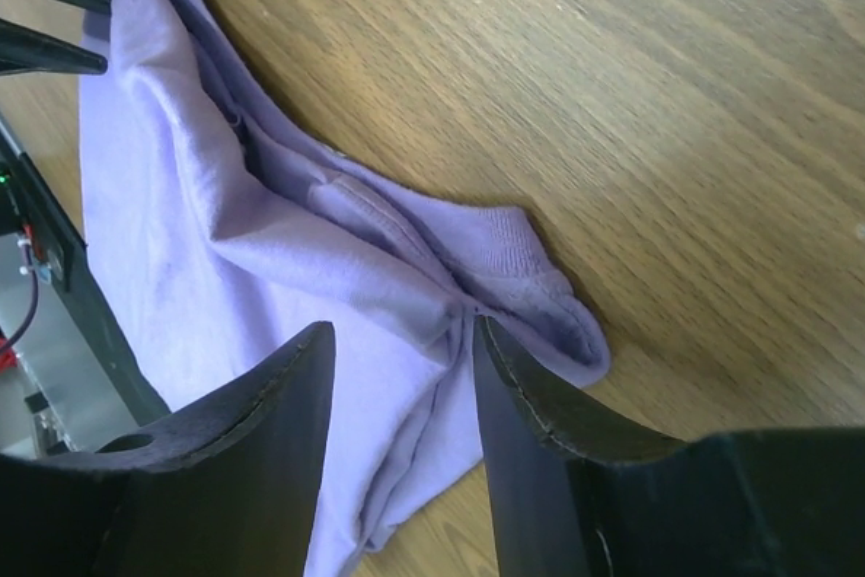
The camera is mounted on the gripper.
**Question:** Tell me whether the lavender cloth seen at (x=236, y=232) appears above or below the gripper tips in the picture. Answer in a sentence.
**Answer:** In the picture, the lavender cloth seen at (x=236, y=232) is above the gripper tips.

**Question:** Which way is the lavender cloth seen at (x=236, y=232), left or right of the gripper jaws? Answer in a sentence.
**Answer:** Relative to the gripper, the lavender cloth seen at (x=236, y=232) is on the left.

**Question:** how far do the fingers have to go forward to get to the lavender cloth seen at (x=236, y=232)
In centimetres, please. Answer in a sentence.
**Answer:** Depth-wise, along the approach, the lavender cloth seen at (x=236, y=232) lies in front of the fingers by 4.9 centimetres.

